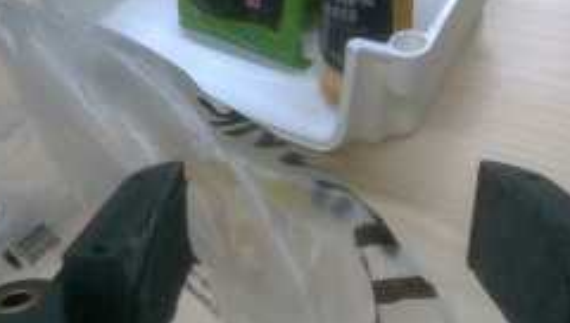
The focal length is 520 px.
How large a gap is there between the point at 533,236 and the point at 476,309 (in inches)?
6.55

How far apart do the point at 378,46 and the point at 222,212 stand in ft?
0.391

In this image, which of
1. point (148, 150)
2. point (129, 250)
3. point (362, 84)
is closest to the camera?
point (129, 250)

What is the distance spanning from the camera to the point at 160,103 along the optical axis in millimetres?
172

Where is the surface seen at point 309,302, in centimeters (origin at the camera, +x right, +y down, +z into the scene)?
(0.7, 3.7, 13.6)

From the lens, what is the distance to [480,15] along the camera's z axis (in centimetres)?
36.4

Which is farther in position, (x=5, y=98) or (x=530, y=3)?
(x=530, y=3)

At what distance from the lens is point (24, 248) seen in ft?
0.930

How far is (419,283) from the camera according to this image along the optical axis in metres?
0.129

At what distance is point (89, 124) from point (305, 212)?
0.090 meters

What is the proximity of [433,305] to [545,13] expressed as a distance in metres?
0.305

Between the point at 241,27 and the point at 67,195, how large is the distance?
0.156 m

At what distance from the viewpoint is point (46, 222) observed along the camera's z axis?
0.953 ft

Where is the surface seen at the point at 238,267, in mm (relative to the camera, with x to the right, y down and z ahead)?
(-14, 31, 152)

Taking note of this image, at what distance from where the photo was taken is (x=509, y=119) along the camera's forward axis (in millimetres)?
299

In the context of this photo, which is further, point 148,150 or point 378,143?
point 378,143

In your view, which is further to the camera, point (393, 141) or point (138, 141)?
point (393, 141)

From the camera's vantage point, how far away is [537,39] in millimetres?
341

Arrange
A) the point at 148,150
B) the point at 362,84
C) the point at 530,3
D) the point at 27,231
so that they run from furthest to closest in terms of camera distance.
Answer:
the point at 530,3
the point at 27,231
the point at 362,84
the point at 148,150

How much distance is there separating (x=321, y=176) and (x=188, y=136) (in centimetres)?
4.6

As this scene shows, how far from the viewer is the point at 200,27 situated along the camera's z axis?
1.228 feet

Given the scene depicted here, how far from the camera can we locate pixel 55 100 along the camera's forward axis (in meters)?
0.190

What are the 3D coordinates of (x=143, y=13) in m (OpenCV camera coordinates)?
(-0.116, -0.122, 0.422)
